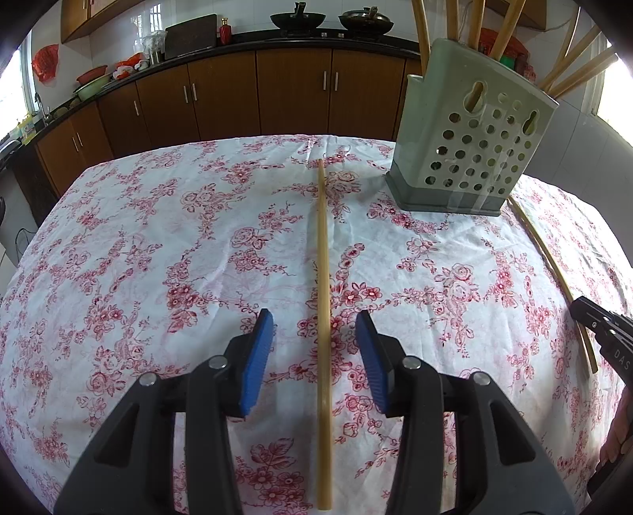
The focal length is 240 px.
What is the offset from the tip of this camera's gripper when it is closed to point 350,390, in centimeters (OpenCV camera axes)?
(1.7, 3.0, -2.4)

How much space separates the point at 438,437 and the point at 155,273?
0.178 meters

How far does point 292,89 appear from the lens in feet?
3.366

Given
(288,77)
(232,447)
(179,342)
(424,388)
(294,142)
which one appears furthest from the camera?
(288,77)

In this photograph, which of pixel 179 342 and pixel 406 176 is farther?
pixel 406 176

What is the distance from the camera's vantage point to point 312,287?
0.144 meters

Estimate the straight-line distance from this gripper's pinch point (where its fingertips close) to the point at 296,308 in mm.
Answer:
13

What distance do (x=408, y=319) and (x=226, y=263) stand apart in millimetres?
119

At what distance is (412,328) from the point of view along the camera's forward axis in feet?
0.419

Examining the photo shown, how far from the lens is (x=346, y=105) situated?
1.100m

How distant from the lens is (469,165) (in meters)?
0.158

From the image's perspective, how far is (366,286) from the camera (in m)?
0.145

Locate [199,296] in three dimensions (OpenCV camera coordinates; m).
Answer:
(-0.071, 0.023, 0.135)

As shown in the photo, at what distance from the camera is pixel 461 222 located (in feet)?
0.618

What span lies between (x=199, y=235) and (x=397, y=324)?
0.148 metres

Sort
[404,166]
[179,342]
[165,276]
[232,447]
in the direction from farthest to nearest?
[404,166] > [165,276] > [179,342] > [232,447]

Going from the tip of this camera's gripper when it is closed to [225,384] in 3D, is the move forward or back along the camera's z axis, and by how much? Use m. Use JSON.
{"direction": "back", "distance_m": 0.063}

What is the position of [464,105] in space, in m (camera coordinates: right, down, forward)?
(0.100, -0.102, 0.116)

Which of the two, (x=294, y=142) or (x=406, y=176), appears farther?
(x=294, y=142)

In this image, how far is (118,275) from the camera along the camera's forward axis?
5.51 inches

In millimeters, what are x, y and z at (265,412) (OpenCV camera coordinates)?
(-24, 74, 98)

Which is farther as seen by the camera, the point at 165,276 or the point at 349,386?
the point at 165,276

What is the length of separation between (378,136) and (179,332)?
4.646 feet

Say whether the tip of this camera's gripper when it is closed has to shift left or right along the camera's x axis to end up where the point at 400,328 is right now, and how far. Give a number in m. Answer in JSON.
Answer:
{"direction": "right", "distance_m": 0.049}

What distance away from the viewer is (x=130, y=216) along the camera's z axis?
18.0 centimetres

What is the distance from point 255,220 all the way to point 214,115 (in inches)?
51.57

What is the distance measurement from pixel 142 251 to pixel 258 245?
0.316ft
